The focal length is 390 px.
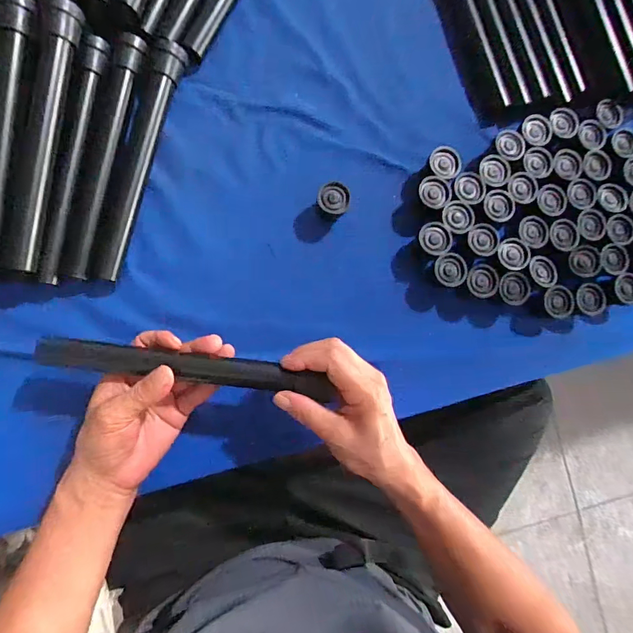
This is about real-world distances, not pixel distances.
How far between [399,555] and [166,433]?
1.002ft

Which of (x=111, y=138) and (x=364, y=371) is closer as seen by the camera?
(x=364, y=371)

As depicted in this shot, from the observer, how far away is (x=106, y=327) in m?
0.380

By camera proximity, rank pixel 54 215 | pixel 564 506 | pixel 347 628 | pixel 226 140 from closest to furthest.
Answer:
pixel 347 628
pixel 54 215
pixel 226 140
pixel 564 506

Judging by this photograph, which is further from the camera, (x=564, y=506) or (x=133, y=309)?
(x=564, y=506)

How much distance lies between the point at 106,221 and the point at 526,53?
50.2 cm

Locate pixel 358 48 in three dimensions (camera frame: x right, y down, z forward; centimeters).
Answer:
(4.7, -30.3, 44.6)

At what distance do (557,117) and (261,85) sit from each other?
331 mm

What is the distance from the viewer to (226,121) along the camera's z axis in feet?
1.402

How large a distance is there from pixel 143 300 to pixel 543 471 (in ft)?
3.985

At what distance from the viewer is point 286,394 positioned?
33.1 centimetres

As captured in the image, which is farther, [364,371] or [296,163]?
[296,163]

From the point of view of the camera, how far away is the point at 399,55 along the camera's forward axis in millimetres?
447

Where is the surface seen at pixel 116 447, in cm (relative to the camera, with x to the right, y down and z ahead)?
(-16.3, 10.7, 32.2)

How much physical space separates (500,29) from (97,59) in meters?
0.445

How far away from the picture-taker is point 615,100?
429mm

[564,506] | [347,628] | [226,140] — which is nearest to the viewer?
[347,628]

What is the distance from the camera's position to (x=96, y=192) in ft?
1.253

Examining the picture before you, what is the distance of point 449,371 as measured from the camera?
434 mm

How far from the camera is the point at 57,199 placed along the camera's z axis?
14.65 inches

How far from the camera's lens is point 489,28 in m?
0.461

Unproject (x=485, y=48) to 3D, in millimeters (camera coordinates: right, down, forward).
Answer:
(193, -306, 451)

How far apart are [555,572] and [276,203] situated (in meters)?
1.349
